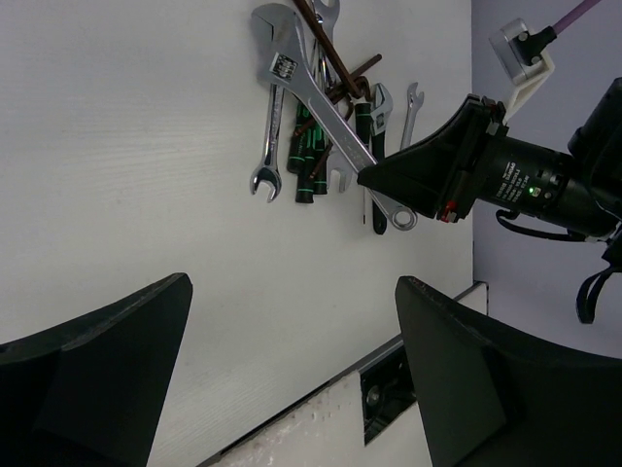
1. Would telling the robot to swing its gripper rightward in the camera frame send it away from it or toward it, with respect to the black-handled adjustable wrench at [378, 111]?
toward it
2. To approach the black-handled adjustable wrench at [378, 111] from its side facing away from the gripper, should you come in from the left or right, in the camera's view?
right
